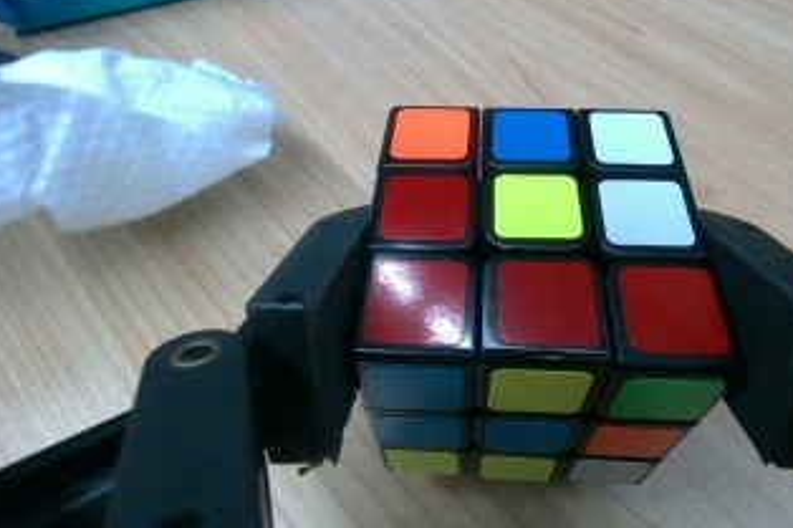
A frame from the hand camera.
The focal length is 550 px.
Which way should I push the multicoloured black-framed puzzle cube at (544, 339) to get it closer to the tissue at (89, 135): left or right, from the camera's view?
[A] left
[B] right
[A]

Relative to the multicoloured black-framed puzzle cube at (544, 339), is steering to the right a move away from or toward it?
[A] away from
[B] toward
[B]

